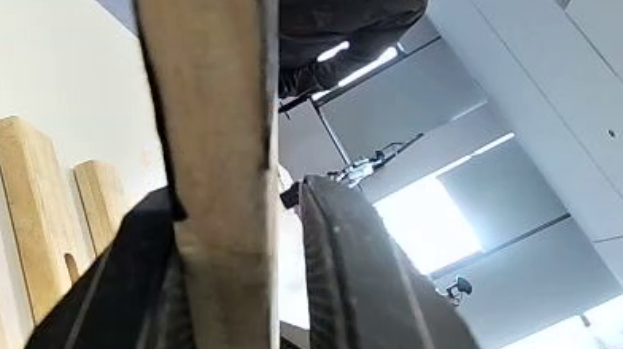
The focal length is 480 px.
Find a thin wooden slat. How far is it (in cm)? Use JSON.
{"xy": [48, 232], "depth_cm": 27.7}
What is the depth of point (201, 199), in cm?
6.5
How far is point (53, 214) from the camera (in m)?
0.29
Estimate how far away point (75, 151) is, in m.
0.40
